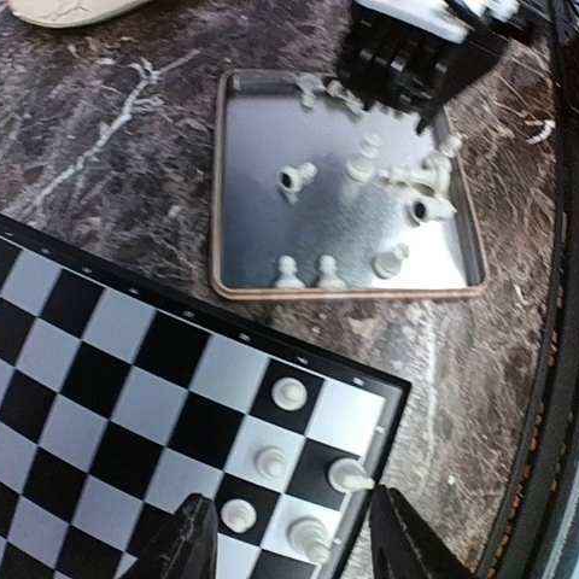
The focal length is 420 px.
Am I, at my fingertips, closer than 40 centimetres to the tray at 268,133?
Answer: Yep
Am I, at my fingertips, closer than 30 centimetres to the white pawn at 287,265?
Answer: Yep
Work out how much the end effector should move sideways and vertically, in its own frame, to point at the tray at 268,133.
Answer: Left: 1.4 centimetres, then up: 7.6 centimetres
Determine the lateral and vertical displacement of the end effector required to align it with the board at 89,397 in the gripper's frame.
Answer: Left: 10.4 centimetres, then down: 4.2 centimetres
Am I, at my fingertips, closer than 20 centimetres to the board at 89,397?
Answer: Yep
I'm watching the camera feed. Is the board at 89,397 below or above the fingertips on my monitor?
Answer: Above
